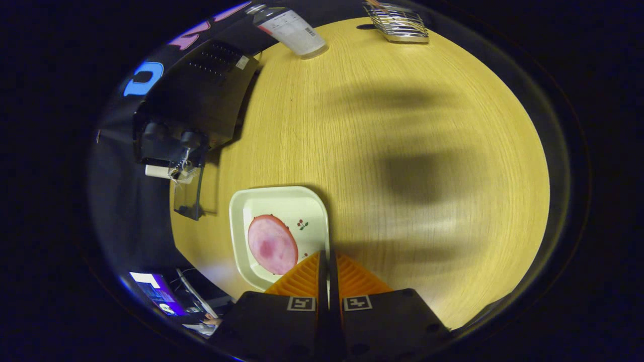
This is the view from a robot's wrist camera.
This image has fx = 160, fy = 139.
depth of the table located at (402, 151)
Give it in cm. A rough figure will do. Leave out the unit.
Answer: 12
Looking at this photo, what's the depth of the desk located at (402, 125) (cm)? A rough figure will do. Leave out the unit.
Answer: 12
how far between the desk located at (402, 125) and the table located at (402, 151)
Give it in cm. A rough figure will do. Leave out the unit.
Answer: 3
